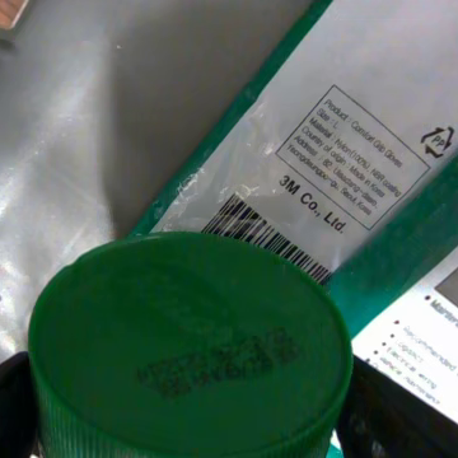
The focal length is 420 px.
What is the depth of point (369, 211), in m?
0.11
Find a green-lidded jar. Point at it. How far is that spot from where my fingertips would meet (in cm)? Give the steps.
Where the fingertips would meet: at (176, 376), depth ≈ 9.5 cm
Green-lidded jar: at (191, 341), depth ≈ 8.0 cm
Ahead = object depth - fingertip depth = 8.0 - 9.5 = -1.5 cm
Right of the fingertips ≈ 0.3 cm
Down from the fingertips ≈ -1.2 cm
Straight-line distance = sqrt(ahead^2 + right^2 + down^2) = sqrt((-1.5)^2 + 0.3^2 + (-1.2)^2) = 1.9 cm
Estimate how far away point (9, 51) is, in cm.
10.3
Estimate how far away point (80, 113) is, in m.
0.12
